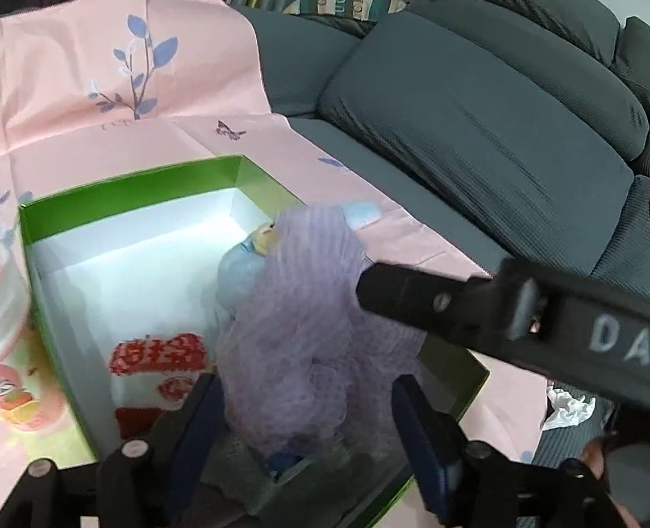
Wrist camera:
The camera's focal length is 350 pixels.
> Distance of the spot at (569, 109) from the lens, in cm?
55.5
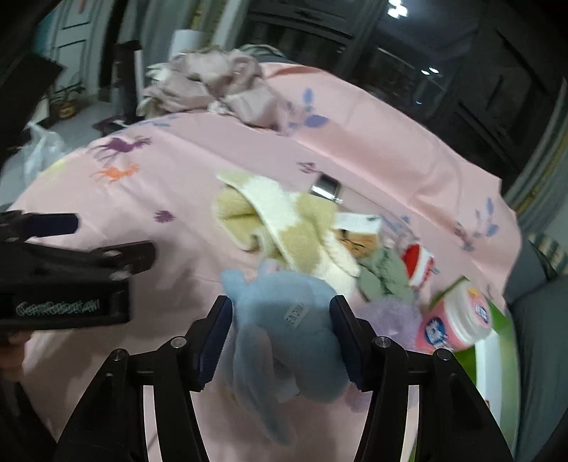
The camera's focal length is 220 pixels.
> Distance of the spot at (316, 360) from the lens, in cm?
9.1
